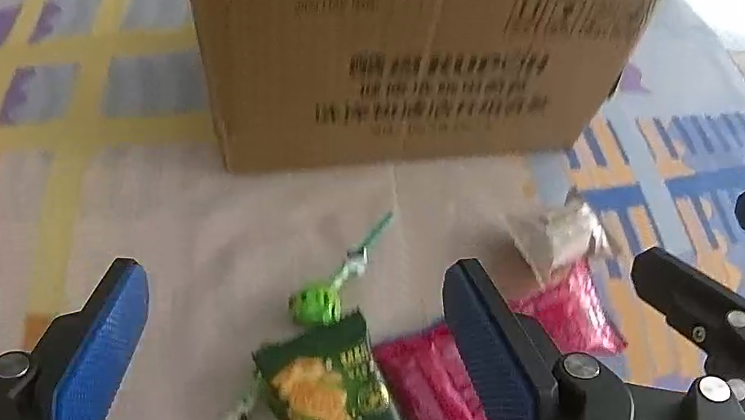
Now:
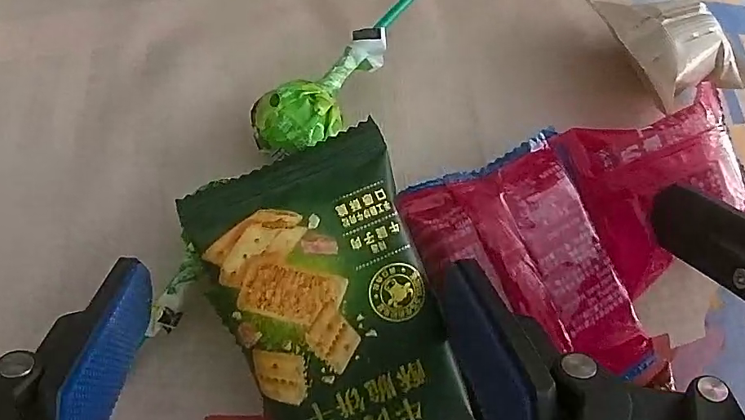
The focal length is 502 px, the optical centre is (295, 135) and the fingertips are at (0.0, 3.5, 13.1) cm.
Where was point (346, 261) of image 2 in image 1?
[346, 383]
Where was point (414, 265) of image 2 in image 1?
[381, 384]
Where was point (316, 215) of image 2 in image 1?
[329, 359]
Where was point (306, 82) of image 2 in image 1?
[321, 286]
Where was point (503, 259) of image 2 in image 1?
[433, 381]
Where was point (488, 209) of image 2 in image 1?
[425, 354]
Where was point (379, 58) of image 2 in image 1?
[363, 267]
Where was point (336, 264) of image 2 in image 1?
[341, 384]
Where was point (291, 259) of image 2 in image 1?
[318, 382]
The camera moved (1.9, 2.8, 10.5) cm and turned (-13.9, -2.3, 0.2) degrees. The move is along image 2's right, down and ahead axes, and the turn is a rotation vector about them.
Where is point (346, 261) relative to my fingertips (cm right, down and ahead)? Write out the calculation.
Same point in image 1: (346, 383)
Lens distortion: too large to triangulate
Estimated depth ≈ 11.1 cm
Right of the camera = (x − centre x) × depth / focal length = (346 − 295) × 11.1 / 502 = 1.1 cm
Down from the camera = (y − centre y) × depth / focal length = (261 − 135) × 11.1 / 502 = 2.8 cm
Offset = (right, down, depth) − fingertips = (1.1, 2.8, 11.1) − (0.0, 3.5, 13.1) = (1.1, -0.7, -2.0) cm
Is that point where the fingertips would close? maybe
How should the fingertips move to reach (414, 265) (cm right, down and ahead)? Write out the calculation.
Same point in image 1: (381, 384)
Lens distortion: too large to triangulate
Estimated depth ≈ 11.2 cm
Right of the camera ≈ 2.8 cm
Down from the camera ≈ 3.0 cm
Offset = (right, down, depth) − fingertips = (2.8, 3.0, 11.2) − (0.0, 3.5, 13.1) = (2.8, -0.5, -1.9) cm
Is that point where the fingertips would close? maybe
